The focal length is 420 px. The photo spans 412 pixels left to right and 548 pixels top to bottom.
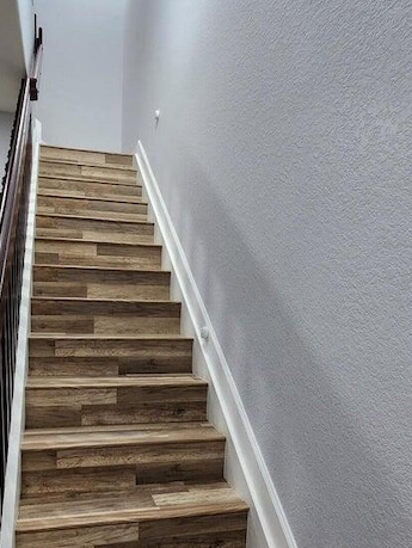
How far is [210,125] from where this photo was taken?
7.82ft

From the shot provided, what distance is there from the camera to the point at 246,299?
176 centimetres

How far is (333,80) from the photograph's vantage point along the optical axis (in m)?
1.39

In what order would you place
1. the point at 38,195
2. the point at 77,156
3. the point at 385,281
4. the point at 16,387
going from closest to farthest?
the point at 385,281, the point at 16,387, the point at 38,195, the point at 77,156

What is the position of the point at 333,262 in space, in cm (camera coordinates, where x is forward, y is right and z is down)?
(127, 36, -2)

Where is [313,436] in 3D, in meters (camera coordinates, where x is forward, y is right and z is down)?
(1.23, 0.32, 0.50)

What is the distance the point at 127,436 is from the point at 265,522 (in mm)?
651

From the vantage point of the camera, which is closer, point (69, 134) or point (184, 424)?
point (184, 424)

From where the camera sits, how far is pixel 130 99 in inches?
180

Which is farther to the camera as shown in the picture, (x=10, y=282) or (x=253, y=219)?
(x=253, y=219)

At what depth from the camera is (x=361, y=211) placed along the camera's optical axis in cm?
120

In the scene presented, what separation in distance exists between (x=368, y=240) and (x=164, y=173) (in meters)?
2.25

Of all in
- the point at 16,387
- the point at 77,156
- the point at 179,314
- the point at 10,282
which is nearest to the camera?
the point at 10,282

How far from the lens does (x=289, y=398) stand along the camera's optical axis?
1.37 metres

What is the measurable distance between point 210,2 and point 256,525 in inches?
102

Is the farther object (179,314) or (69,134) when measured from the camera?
(69,134)

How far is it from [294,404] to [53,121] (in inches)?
181

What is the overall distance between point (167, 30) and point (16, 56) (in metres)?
1.11

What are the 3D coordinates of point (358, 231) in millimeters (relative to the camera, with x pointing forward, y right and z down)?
(1194, 395, -96)

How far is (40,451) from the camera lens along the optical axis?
1.47 m

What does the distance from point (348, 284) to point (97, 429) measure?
1208 mm

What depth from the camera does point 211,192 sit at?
7.42 feet

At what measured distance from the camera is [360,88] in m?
1.27
